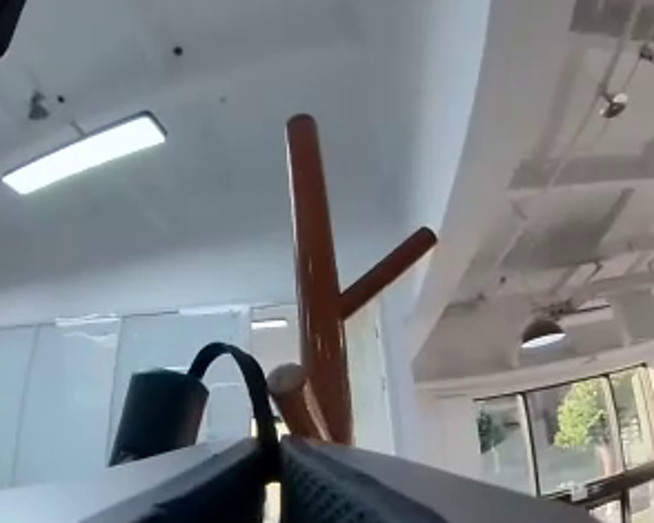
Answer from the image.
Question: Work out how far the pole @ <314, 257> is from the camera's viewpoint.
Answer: The pole @ <314, 257> sits about 0.24 m away.

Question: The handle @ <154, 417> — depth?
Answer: Its depth is about 0.10 m.

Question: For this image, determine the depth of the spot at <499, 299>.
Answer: Roughly 4.78 m from the viewpoint.

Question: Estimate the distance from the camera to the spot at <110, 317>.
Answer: I'd estimate 2.57 m.

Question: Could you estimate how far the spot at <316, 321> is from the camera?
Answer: Somewhere near 0.22 m.

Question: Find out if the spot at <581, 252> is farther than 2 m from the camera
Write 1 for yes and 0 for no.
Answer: 1

